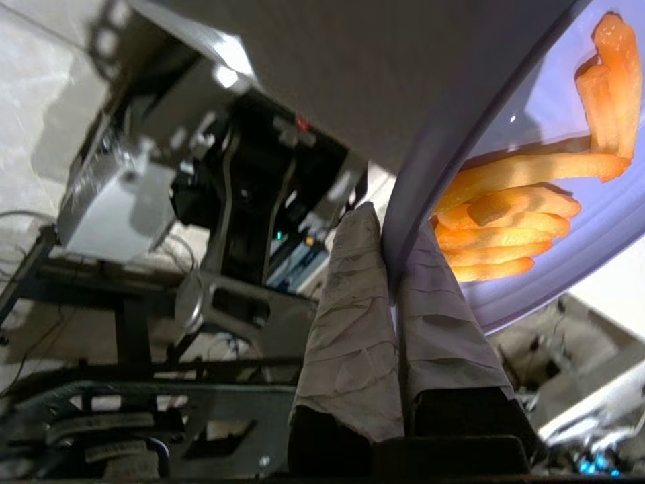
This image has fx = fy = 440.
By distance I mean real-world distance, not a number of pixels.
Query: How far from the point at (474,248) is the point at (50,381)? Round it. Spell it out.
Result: thirty-two centimetres
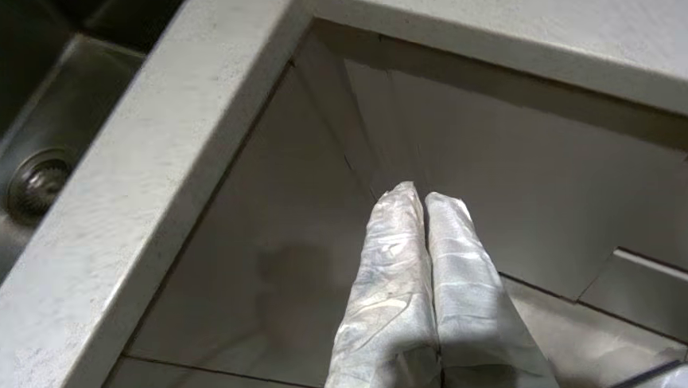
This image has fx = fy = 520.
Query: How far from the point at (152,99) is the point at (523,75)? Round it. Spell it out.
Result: thirty-two centimetres
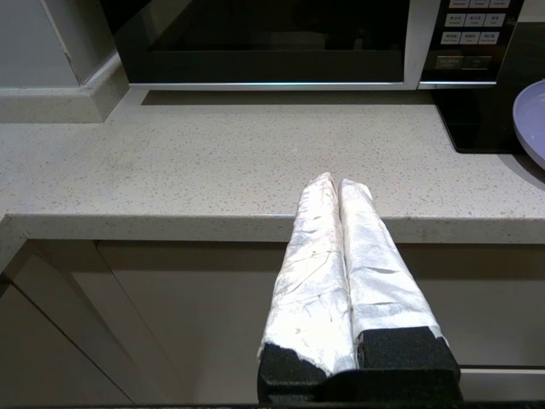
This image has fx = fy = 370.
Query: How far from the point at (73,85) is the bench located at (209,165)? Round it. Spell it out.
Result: twenty-three centimetres
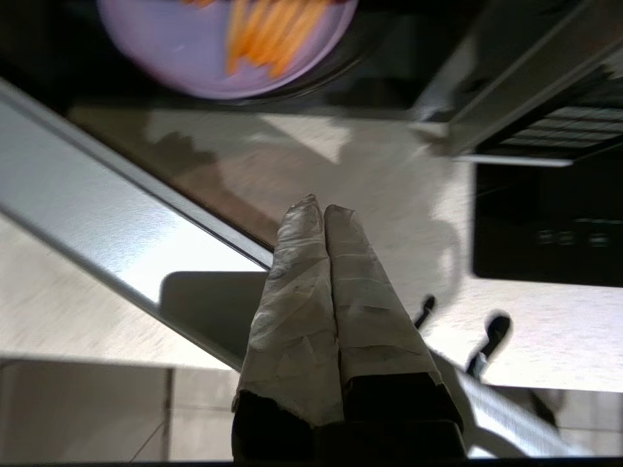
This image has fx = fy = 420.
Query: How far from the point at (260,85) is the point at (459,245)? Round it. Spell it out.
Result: twenty-four centimetres
